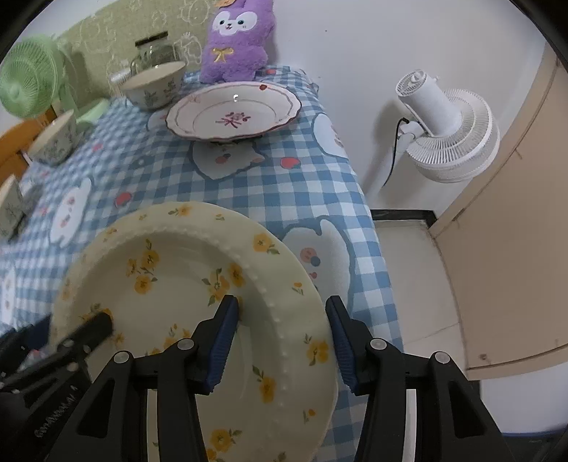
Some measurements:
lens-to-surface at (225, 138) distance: 209 mm
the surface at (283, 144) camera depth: 255 mm
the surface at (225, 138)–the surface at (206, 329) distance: 187 mm
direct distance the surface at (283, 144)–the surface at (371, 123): 497 mm
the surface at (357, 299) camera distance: 163 mm
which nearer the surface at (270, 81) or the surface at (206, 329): the surface at (206, 329)
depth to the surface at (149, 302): 129 mm
